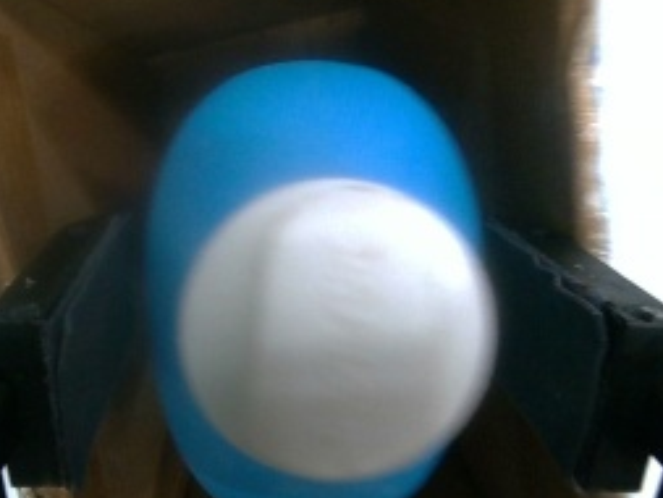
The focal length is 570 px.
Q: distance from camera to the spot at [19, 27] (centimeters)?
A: Approximately 10.3 centimeters.
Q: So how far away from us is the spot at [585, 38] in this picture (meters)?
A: The depth is 0.093 meters.
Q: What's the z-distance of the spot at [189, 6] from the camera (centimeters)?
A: The spot at [189, 6] sits about 15.8 centimeters away.
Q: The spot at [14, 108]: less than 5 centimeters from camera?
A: No
